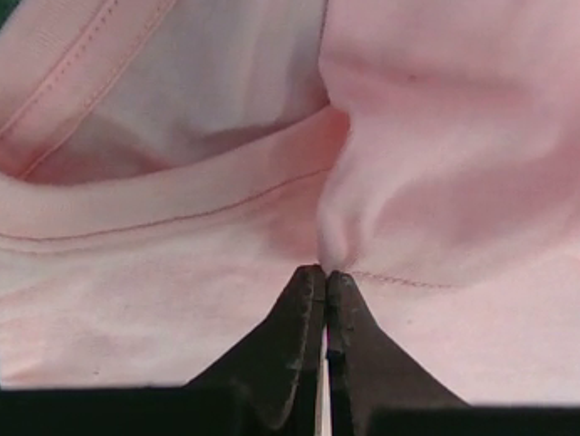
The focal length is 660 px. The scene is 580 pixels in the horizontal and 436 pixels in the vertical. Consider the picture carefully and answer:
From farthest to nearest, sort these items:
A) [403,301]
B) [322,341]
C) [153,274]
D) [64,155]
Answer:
1. [403,301]
2. [153,274]
3. [64,155]
4. [322,341]

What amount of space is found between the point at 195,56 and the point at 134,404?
0.364 feet

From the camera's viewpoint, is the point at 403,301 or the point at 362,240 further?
the point at 403,301

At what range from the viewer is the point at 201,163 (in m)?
0.149

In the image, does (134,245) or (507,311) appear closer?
(134,245)

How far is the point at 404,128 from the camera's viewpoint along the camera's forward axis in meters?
0.162

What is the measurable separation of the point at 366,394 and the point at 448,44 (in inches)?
4.02

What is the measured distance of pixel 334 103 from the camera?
154 mm

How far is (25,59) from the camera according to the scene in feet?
0.419

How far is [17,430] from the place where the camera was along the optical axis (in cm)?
3.5

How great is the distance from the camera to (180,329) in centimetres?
17.7

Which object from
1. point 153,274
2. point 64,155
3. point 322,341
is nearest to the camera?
point 322,341

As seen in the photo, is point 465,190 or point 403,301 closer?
point 465,190

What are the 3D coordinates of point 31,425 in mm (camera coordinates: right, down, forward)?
(-13, 11, 35)

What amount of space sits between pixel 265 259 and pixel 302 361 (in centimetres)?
8.1

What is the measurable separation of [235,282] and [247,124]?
0.046 m

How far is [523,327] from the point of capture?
224 mm

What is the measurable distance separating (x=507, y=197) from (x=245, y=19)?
9.2cm

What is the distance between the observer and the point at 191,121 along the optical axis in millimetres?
145

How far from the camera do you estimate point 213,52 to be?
138 mm

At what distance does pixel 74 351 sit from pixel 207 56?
84 mm

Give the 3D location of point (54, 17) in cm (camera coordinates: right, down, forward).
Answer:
(-4.4, -3.8, 12.5)

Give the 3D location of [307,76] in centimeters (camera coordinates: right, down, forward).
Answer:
(0.4, -3.2, 14.9)
